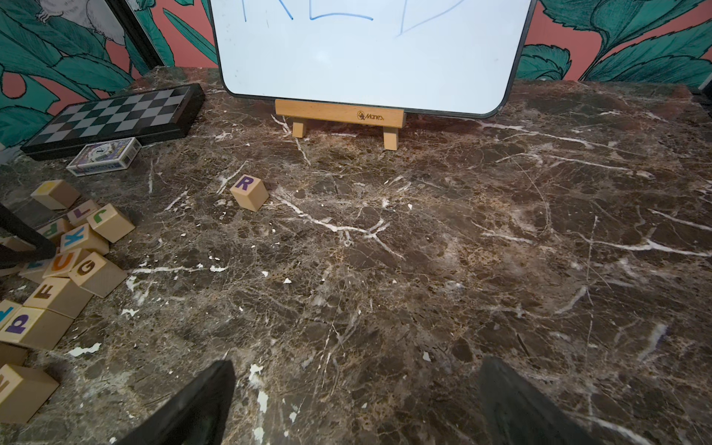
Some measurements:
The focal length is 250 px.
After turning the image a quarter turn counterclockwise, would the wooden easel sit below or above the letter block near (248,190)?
above
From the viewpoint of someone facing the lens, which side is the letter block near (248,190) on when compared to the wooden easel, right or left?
right
